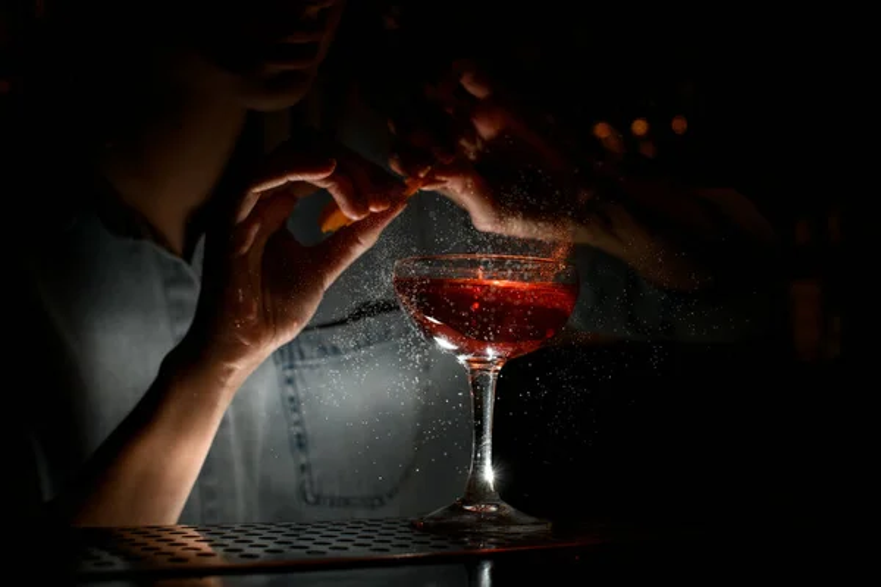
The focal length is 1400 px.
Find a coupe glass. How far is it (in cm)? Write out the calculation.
Position in the image: (482, 345)
Edge pixels: (479, 527), (488, 257)
Size in pixels = √((488 - 479)² + (527 - 257)²) = 270 px
Real size ≈ 14.4 cm
Depth = focal length × real size / size in pixels = 1400 × 14.4 / 270 = 74.7 cm
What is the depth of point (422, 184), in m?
0.956
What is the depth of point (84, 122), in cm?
90.2
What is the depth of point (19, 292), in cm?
89.2
